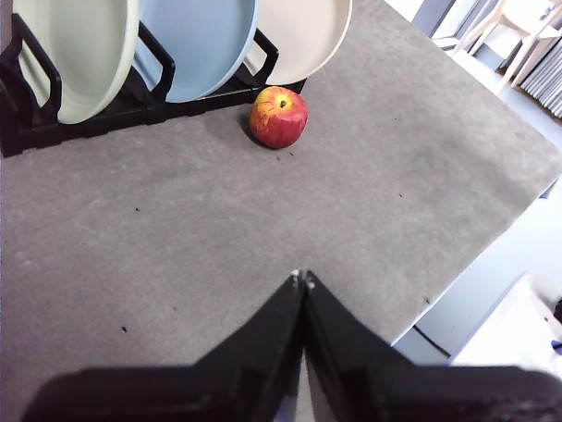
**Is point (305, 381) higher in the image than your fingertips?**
No

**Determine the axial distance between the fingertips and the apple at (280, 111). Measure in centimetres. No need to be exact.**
Around 39 centimetres

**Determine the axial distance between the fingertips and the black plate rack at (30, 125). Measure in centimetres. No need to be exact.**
Around 29 centimetres

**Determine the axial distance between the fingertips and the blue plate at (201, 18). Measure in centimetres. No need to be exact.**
Around 42 centimetres

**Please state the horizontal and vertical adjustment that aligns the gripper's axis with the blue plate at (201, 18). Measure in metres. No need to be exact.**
Left by 0.12 metres, up by 0.10 metres

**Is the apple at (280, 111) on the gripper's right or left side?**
Left

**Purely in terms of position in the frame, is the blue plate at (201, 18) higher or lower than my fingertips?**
Higher

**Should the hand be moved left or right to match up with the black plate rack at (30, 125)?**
Left

